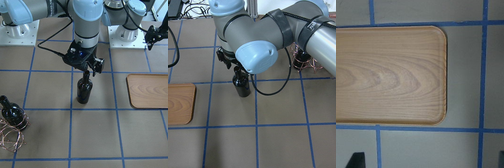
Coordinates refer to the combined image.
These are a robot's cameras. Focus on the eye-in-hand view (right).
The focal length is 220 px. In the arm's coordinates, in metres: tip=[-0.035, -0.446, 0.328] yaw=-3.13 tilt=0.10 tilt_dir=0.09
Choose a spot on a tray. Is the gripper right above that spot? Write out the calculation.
Tray: pixel (378, 75)
Where the gripper would land: (435, 85)
Gap right in the picture ≈ -0.128 m
Gap up in the picture ≈ 0.024 m
Picture right, in the arm's axes = (cos(yaw), sin(yaw)) = (cos(-3.13), sin(-3.13)) = (-1.000, -0.012)
Picture up, in the arm's axes = (-sin(yaw), cos(yaw)) = (0.012, -1.000)
Move = gap right × picture right + gap up × picture up = -0.128 × (-1.000, -0.012) + 0.024 × (0.012, -1.000) = (0.128, -0.022) m
New position = tip + move = (-0.035, -0.446) + (0.128, -0.022) = (0.093, -0.468) m
Length of the move = √(0.128² + (-0.022)²) = 0.130 m
Lined up (within 0.02 m)? 0.130 ≥ 0.02, so no
